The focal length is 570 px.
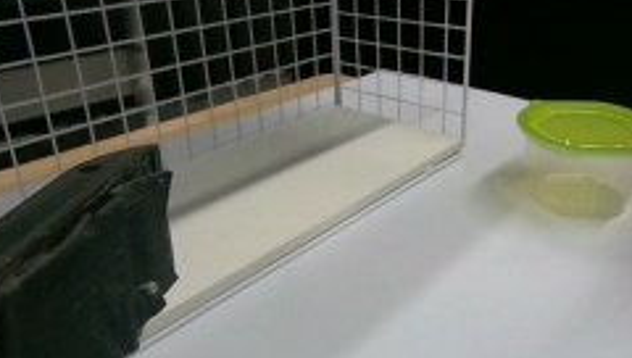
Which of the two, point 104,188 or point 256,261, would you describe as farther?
point 256,261

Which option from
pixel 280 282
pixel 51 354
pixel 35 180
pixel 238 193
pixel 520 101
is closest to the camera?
pixel 51 354

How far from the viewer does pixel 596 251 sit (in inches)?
14.22

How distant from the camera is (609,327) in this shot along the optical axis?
11.72 inches

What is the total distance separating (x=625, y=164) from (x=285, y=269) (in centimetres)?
23.6

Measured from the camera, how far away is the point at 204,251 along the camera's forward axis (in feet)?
1.203

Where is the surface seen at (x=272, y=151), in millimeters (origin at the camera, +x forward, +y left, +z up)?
(501, 36, 24)

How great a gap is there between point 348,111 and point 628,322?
0.347 meters

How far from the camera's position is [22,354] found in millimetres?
63

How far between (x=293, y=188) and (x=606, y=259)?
0.742 ft

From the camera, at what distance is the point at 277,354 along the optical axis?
302 millimetres

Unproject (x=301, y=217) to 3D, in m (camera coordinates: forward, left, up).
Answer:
(0.398, 0.009, -0.026)

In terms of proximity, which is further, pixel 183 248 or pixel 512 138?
pixel 512 138

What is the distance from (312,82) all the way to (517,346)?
18.70 inches

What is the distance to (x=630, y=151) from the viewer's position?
0.353 meters

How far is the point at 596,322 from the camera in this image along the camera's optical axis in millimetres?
301

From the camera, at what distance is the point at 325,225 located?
0.396m

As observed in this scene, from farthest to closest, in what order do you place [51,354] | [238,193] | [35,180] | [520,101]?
1. [520,101]
2. [35,180]
3. [238,193]
4. [51,354]

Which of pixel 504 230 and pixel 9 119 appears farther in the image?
pixel 9 119

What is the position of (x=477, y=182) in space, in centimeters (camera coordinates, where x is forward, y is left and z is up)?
(45.7, -13.3, -0.3)

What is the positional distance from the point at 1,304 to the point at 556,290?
0.325 metres

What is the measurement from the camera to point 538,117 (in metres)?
0.417

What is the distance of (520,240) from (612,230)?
0.229 feet
